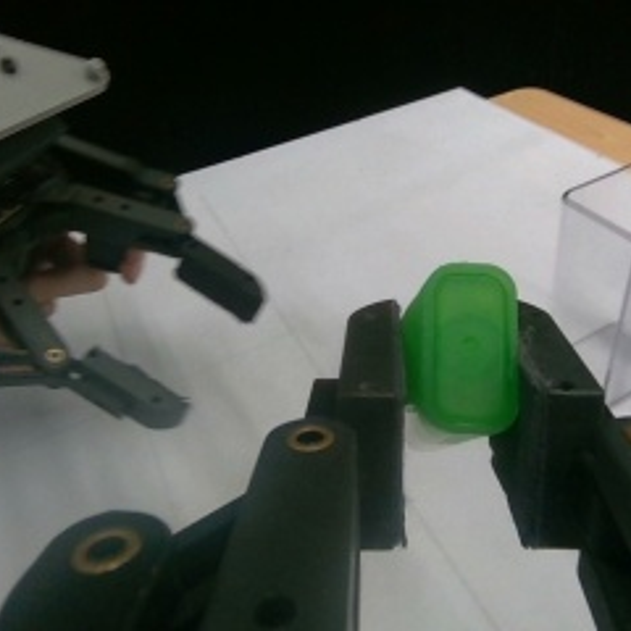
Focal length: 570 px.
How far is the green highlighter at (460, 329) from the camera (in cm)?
9.2
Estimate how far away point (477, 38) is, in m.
1.195
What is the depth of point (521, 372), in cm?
8.6
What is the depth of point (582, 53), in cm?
137.1
